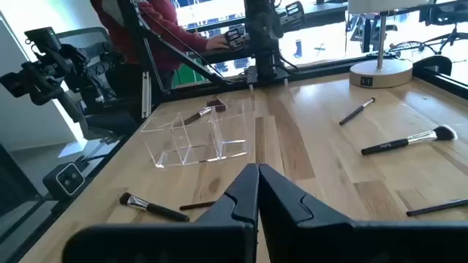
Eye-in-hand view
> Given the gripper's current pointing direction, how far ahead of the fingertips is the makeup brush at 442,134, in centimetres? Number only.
24.3
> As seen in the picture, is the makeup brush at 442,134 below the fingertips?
no
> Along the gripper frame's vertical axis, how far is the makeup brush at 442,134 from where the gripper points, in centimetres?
7.5 down
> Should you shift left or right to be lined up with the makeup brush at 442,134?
right
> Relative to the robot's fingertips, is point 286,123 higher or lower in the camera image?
higher
